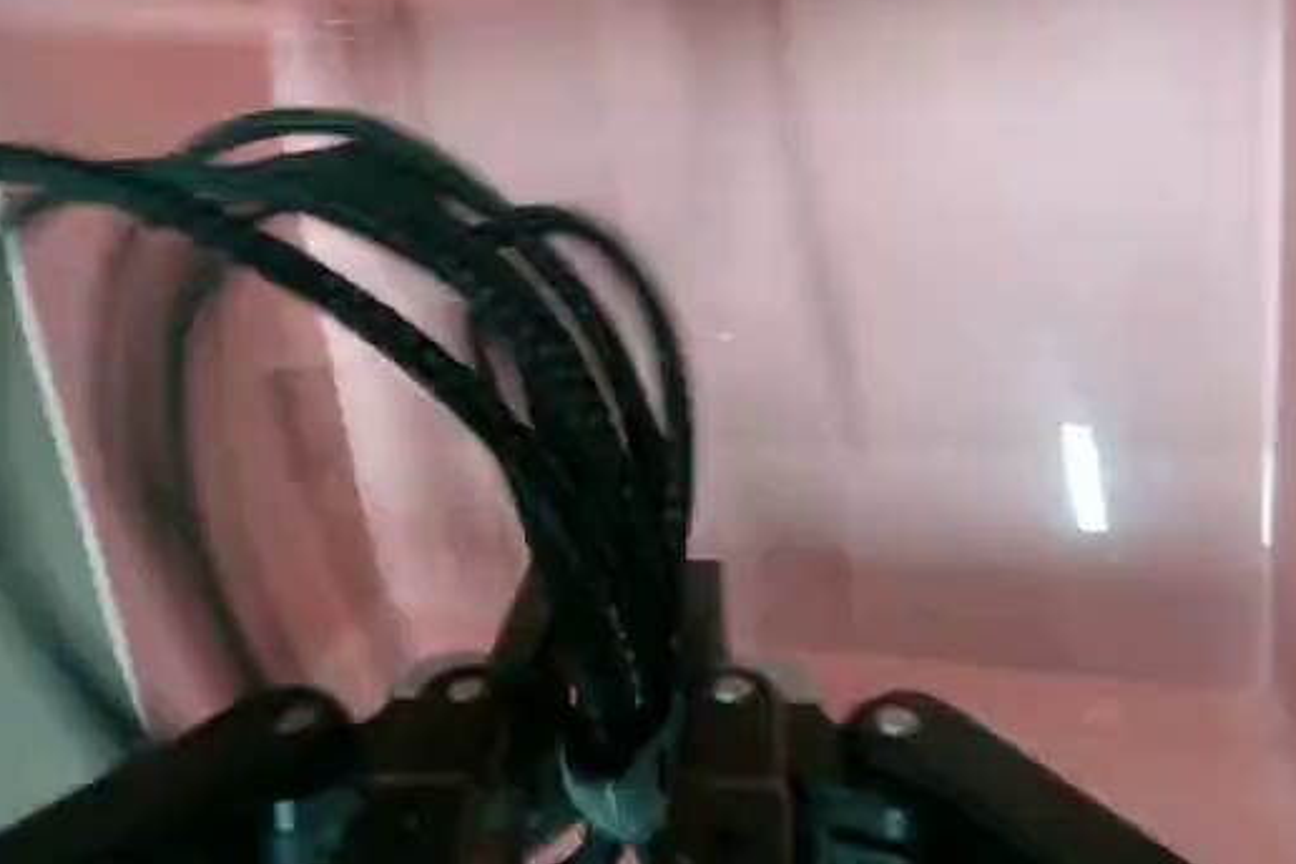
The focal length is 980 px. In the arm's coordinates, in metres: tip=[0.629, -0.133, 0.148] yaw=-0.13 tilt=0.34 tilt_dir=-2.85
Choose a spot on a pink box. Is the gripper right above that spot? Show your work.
Pink box: pixel (1018, 99)
Where the gripper would land: (628, 611)
Gap right in the image: about 0.053 m
Gap up in the image: about 0.071 m
Image right, in the arm's axes = (cos(yaw), sin(yaw)) = (cos(-0.13), sin(-0.13)) = (0.992, -0.130)
Image up, in the arm's axes = (-sin(yaw), cos(yaw)) = (0.130, 0.992)
Move = gap right * image right + gap up * image up = 0.053 * (0.992, -0.130) + 0.071 * (0.130, 0.992) = (0.062, 0.064) m
New position = tip + move = (0.629, -0.133) + (0.062, 0.064) = (0.691, -0.069) m
Length of the move = sqrt(0.062^2 + 0.064^2) = 0.089 m
Lined up (within 0.02 m)? 0.089 >= 0.02, so no
